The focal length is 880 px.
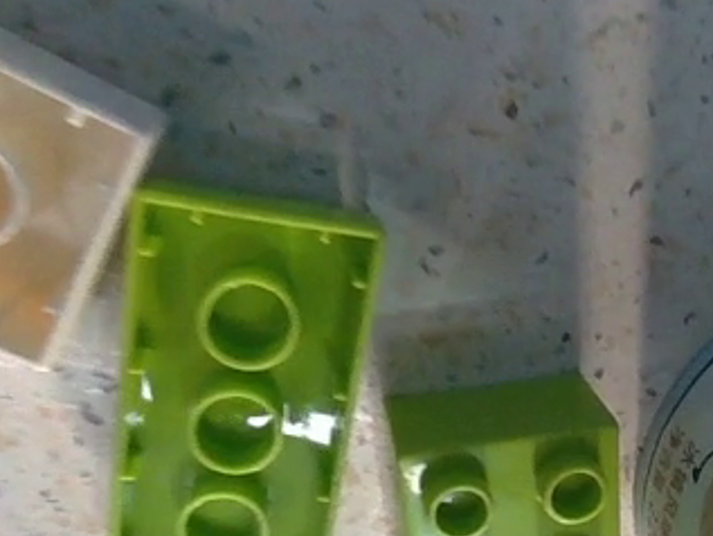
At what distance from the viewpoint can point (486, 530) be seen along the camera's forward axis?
0.12 metres

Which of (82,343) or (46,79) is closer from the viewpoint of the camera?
(46,79)

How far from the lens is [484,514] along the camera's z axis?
0.12 m

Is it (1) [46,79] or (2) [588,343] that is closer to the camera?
(1) [46,79]

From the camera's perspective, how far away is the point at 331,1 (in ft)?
0.39

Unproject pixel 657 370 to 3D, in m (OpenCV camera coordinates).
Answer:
(0.048, 0.016, 0.137)

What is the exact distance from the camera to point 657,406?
13.9 cm

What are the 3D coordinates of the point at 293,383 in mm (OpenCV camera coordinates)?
(-9, 16, 123)

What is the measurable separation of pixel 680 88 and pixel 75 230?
0.08 m

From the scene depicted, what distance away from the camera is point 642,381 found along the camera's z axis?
0.450ft

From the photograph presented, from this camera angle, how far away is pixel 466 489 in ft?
0.38

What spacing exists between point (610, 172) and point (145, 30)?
0.07 metres

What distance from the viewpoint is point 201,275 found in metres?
0.12

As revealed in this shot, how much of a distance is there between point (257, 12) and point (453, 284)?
4.6cm

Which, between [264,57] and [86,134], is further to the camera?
[264,57]

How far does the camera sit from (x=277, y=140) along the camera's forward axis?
0.408 feet

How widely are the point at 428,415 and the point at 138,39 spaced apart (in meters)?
0.06

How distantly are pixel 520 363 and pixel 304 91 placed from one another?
0.05m

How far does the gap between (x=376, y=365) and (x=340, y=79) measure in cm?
4.2

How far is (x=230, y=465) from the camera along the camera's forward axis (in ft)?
0.40

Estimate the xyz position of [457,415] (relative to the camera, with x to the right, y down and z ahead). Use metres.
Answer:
(0.015, 0.022, 0.127)
